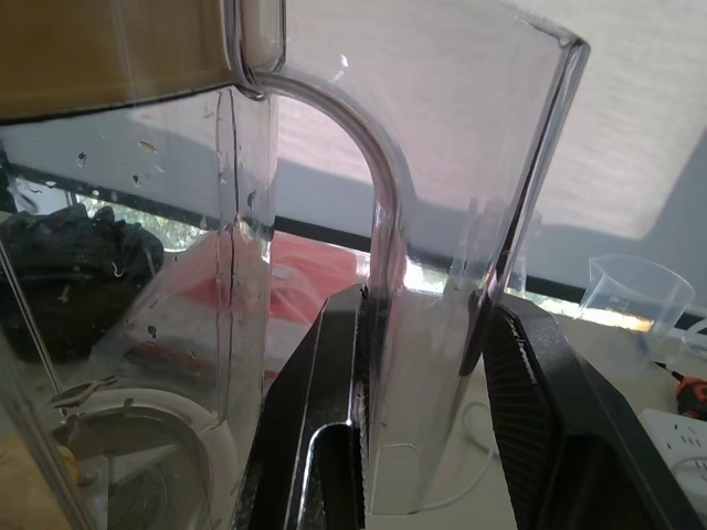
Give the depth of the spot at x=378, y=108 relative to the camera. Answer in a sentence.
The spot at x=378, y=108 sits 71 mm from the camera.

does the spot at x=623, y=109 exceed 500 mm in distance from the camera
Yes or no?
Yes.

What depth would a depth sensor at the camera report for the spot at x=45, y=230? Answer in a sentence.
The estimated depth of the spot at x=45, y=230 from the camera is 116 mm.

what is distance of the spot at x=345, y=316 to the camera
Answer in a sentence.
Seen from the camera, the spot at x=345, y=316 lies at a depth of 77 mm.

How far is the spot at x=45, y=230 located from the spot at x=345, y=316? Answer in a sentence.
The spot at x=45, y=230 and the spot at x=345, y=316 are 92 mm apart.

Give me the depth of the spot at x=444, y=375. Answer in a sentence.
Relative to the camera, the spot at x=444, y=375 sits at a depth of 85 mm.

Give the depth of the spot at x=542, y=375 relative to the camera. Answer in a sentence.
From where the picture was taken, the spot at x=542, y=375 is about 66 mm away.

